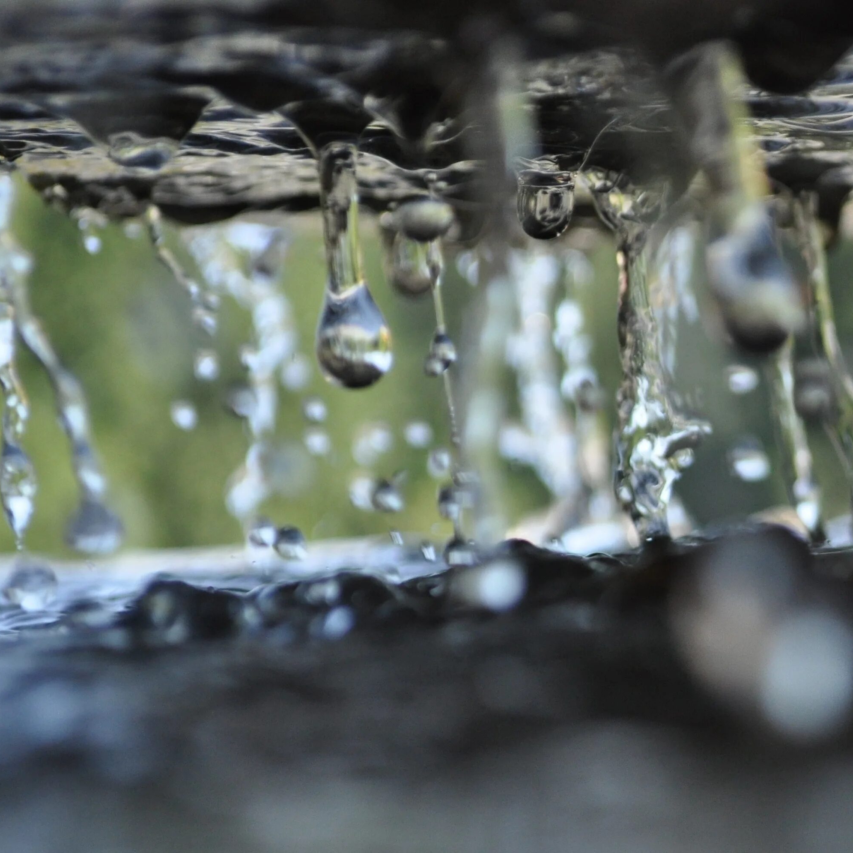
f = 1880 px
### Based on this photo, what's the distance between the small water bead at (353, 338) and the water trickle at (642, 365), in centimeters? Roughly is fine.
3 centimetres

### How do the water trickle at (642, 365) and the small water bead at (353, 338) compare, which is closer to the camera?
the small water bead

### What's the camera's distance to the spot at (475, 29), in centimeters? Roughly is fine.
9 centimetres

